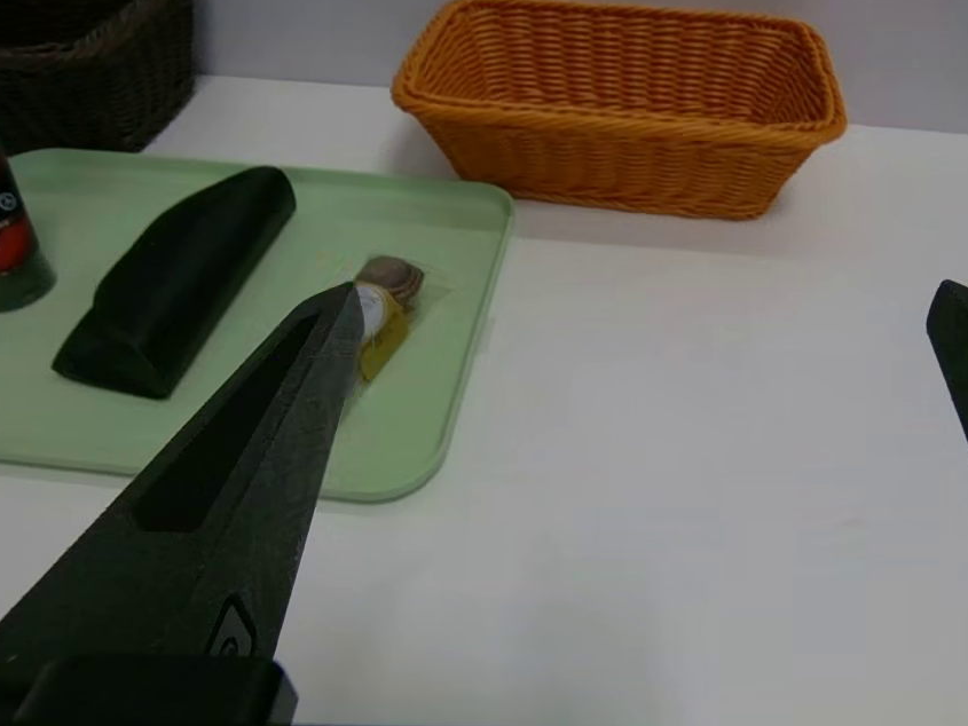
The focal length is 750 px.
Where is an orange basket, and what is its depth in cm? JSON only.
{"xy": [540, 68], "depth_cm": 61.7}
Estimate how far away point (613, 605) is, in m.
0.321
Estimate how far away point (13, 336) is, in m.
0.424
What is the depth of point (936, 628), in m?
0.318
